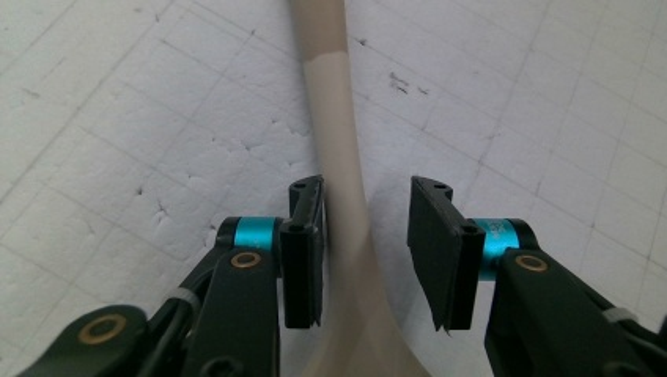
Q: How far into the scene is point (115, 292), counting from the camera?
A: 10 cm.
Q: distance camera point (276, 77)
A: 12 cm.
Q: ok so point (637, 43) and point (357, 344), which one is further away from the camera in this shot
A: Point (637, 43).
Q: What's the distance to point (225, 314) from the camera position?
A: 5 cm.
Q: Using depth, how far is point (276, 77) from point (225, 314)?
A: 9 cm.
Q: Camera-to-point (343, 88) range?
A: 12 cm.
